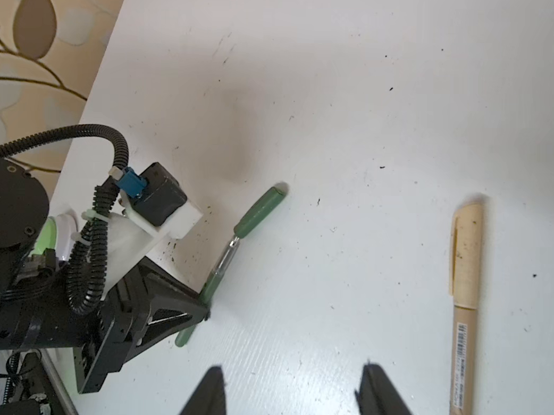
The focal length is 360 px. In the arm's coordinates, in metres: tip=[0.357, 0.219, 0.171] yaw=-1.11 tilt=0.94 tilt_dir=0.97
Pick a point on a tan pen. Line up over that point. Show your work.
Tan pen: pixel (466, 241)
Where the gripper would land: (432, 339)
Error right in the picture: about 0.029 m
Error up in the picture: about 0.052 m
Picture right, in the arm's axes = (cos(yaw), sin(yaw)) = (cos(-1.11), sin(-1.11)) = (0.445, -0.896)
Picture up, in the arm's axes = (-sin(yaw), cos(yaw)) = (0.896, 0.445)
Move = error right * picture right + error up * picture up = 0.029 * (0.445, -0.896) + 0.052 * (0.896, 0.445) = (0.059, -0.003) m
New position = tip + move = (0.357, 0.219) + (0.059, -0.003) = (0.416, 0.216) m
Length of the move = sqrt(0.059^2 + (-0.003)^2) = 0.059 m
Lined up before the move (within 0.02 m)? 0.059 >= 0.02, so no
